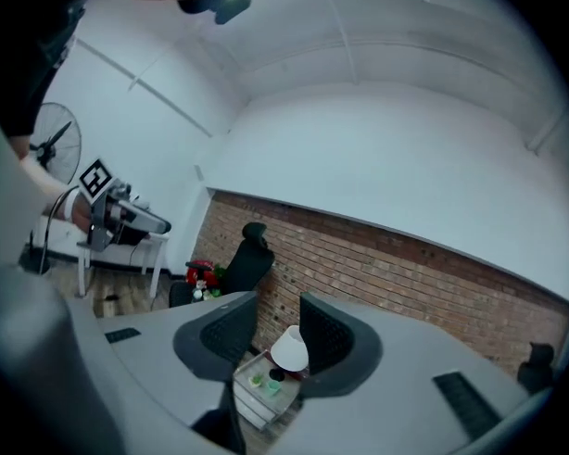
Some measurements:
Q: Find which of point (314, 155) and the lamp at (290, 352) lies farther from the camera.
A: point (314, 155)
Q: Find which of point (204, 233) and point (274, 328) lies farther from the camera.
A: point (204, 233)
Q: Find which of point (221, 222) and point (284, 351) lies farther from the camera.
A: point (221, 222)
Q: Find which of point (228, 217) and point (322, 310) lies farther from the camera.
A: point (228, 217)
Q: Point (284, 351) is how far from the lamp at (290, 352)? Report lengths in centimeters.
A: 3.0
